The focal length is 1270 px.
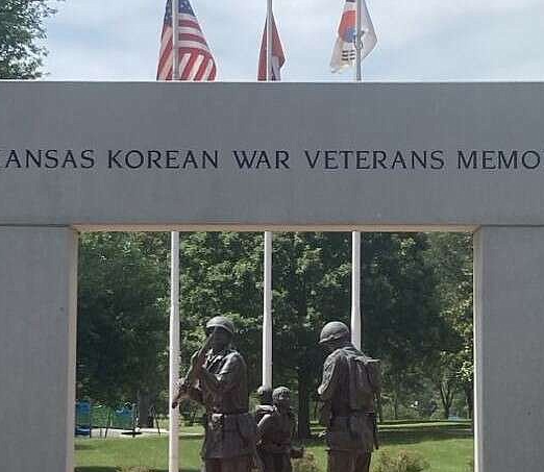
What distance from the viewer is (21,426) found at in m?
10.3

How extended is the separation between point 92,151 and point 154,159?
1.71 feet

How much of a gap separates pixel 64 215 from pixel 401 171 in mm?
2805

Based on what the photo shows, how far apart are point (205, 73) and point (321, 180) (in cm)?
923

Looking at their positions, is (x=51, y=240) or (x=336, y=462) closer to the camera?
(x=51, y=240)

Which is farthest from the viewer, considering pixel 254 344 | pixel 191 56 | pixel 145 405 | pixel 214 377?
pixel 145 405

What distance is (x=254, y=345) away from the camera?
136 feet

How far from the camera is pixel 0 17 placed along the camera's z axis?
27768mm

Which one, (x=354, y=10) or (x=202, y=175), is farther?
(x=354, y=10)

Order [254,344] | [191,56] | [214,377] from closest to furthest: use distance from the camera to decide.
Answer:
[214,377] → [191,56] → [254,344]

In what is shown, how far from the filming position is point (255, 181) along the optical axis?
1046 centimetres

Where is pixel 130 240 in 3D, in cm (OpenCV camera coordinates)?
(-371, 11, 3338)

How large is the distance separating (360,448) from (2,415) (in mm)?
4479

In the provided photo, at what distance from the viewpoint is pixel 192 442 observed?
4594cm

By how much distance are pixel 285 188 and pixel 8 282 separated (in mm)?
2401

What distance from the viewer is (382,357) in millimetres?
46187

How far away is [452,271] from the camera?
60.5 metres

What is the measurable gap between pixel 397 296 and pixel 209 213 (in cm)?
3416

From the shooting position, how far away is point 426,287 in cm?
4498

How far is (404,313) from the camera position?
44.5m

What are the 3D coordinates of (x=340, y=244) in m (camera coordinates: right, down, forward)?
(2.33, 0.28, 43.36)

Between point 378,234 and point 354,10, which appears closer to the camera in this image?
point 354,10

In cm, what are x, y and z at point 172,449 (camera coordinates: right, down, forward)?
(-155, 333, 1976)
